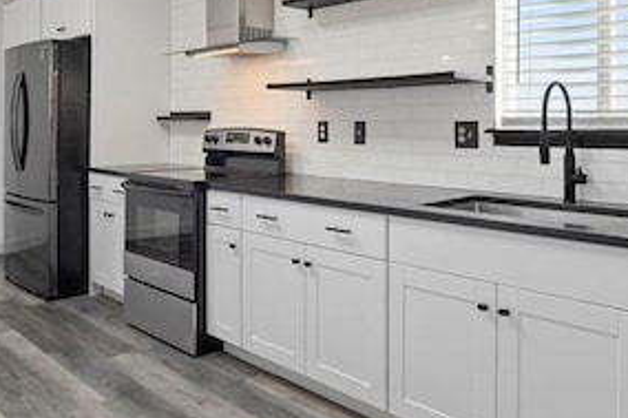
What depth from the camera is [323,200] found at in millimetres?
2509

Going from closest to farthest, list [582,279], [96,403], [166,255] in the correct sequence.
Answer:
[582,279]
[96,403]
[166,255]

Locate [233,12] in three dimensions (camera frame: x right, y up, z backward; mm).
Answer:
(-486, 1202, -3520)

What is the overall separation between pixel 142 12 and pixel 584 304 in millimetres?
3772

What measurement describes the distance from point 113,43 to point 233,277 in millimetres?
2233

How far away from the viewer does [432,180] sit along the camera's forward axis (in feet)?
9.53

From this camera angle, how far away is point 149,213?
11.7 feet

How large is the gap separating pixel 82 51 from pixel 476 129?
2944 mm

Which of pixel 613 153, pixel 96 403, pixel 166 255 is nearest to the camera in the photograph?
pixel 613 153

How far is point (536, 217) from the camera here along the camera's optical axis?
2356 millimetres

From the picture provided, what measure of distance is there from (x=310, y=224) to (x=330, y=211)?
14cm

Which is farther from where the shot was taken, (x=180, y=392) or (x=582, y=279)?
(x=180, y=392)

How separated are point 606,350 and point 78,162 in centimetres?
367

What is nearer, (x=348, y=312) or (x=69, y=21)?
(x=348, y=312)

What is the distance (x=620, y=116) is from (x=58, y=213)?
3.58 meters

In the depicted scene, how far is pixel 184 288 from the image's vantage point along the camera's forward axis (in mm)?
3289

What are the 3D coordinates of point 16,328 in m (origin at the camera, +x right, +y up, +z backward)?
(-1.74, -0.67, -3.78)

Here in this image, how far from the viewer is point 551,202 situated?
2361 millimetres

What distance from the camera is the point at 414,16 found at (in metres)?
2.93

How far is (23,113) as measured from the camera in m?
4.49

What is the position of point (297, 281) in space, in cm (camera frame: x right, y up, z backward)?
(-7, -30, -272)

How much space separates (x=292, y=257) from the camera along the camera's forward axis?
8.92 ft

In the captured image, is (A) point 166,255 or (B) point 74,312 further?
(B) point 74,312
